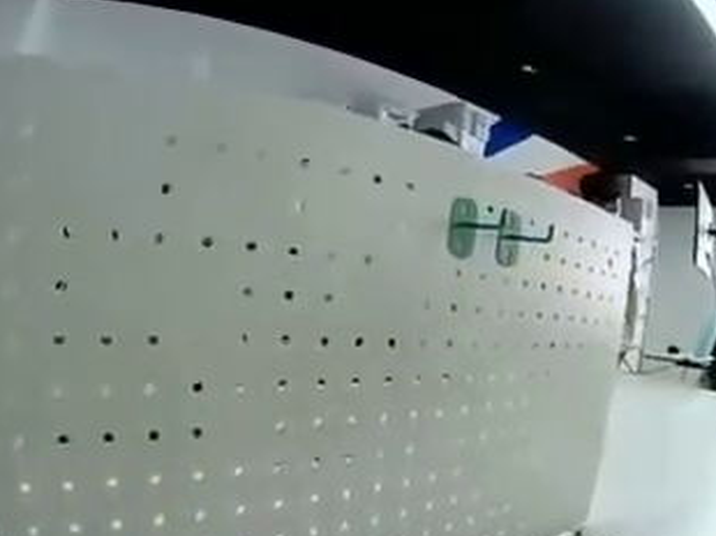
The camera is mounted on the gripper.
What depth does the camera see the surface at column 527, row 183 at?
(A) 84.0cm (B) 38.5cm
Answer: (B) 38.5cm
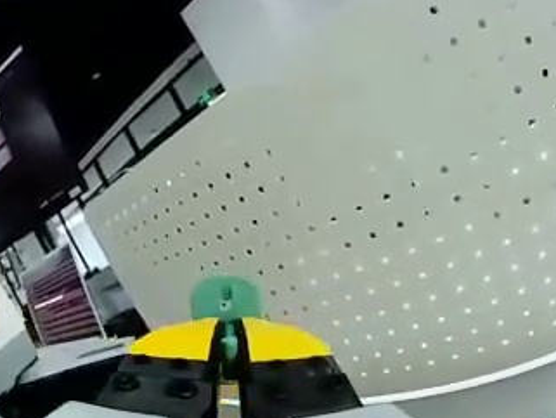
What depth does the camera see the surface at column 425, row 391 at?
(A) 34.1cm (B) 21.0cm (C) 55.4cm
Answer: (A) 34.1cm
